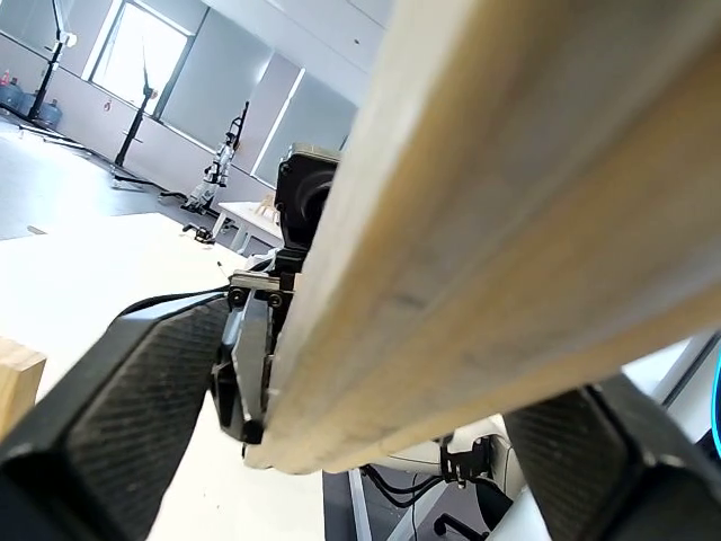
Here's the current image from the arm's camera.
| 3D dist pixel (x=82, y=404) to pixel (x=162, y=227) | 119cm |
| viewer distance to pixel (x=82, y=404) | 11cm |
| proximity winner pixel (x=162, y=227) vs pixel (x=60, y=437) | pixel (x=60, y=437) |
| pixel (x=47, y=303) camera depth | 52cm |
